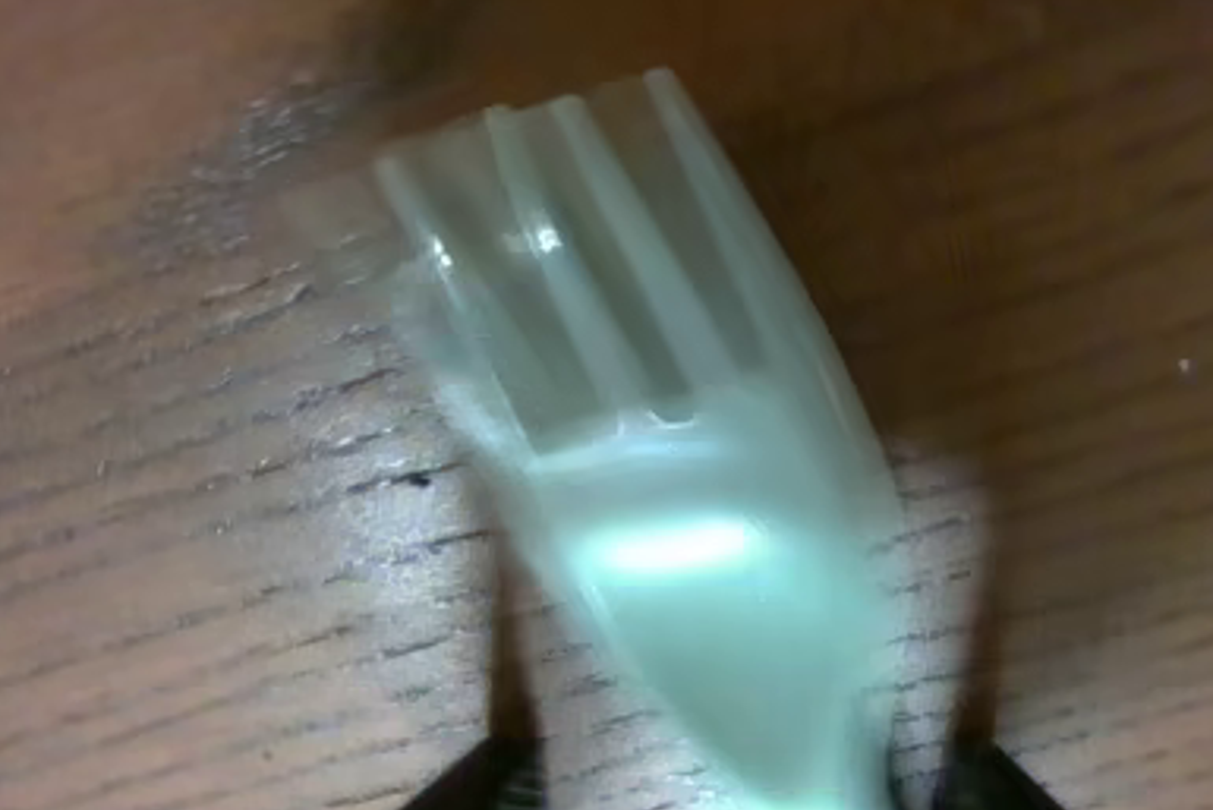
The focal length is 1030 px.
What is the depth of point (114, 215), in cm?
7.0
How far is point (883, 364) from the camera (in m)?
0.075
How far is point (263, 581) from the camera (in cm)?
8.5
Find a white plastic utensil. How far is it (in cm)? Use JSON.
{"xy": [600, 300], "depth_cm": 6.9}
